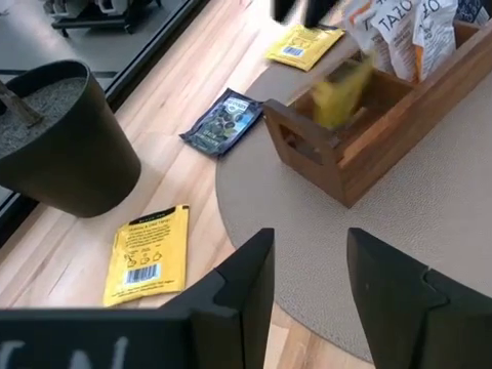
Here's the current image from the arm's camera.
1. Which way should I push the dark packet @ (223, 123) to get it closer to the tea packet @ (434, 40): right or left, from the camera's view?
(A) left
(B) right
(B)
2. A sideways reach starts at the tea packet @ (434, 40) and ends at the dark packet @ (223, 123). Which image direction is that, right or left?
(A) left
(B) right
(A)
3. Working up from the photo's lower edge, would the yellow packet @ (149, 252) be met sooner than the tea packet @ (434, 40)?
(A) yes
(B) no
(A)
